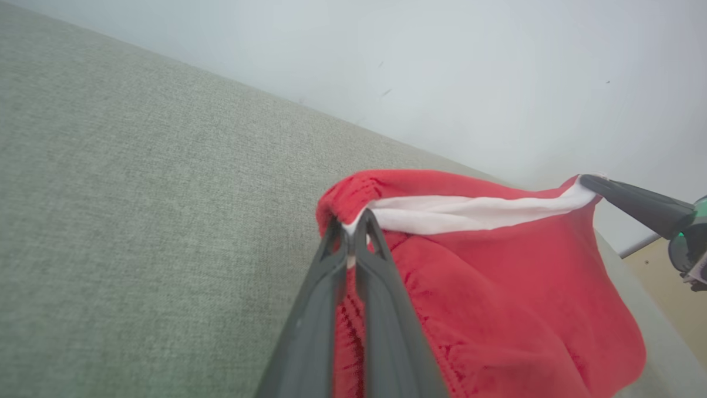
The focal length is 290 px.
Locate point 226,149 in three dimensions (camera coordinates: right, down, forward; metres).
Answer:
(-0.085, -0.033, 0.190)

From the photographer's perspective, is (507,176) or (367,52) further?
(507,176)

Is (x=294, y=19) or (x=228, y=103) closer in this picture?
(x=228, y=103)

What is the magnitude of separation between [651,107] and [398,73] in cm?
56.8

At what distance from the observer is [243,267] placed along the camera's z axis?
14.0cm

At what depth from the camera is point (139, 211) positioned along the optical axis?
131 mm

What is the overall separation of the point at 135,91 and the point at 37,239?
0.122 meters

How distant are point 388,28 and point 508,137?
34.4 cm

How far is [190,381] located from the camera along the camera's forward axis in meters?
0.100

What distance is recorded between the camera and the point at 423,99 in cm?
52.3

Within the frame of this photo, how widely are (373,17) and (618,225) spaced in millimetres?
951

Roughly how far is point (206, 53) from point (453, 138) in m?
0.465

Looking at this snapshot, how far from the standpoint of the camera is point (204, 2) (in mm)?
379

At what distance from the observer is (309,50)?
0.442m

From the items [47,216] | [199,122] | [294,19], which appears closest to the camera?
[47,216]

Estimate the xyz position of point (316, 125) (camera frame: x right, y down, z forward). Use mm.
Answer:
(-35, -72, 281)

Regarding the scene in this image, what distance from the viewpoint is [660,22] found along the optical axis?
46.6cm

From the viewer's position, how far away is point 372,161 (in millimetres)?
286

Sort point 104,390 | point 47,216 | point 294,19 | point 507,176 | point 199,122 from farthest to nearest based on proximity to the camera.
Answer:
1. point 507,176
2. point 294,19
3. point 199,122
4. point 47,216
5. point 104,390

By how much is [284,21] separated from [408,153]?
26.4cm

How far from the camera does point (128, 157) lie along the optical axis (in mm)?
148

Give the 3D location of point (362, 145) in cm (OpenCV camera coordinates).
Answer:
(1.0, -5.6, 30.3)
